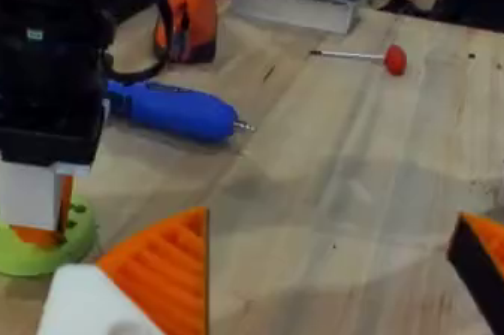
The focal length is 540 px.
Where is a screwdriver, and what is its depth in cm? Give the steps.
Location: (171, 109)
Edges: (174, 133), (186, 88)
Span in the image = √((186 − 174)² + (133 − 88)²) = 47 px
True span ≈ 4.5 cm
Depth = focal length × true span / span in the image = 540 × 4.5 / 47 = 51.7 cm
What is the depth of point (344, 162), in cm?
53.2
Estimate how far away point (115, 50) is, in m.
0.717
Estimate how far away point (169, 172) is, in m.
0.501
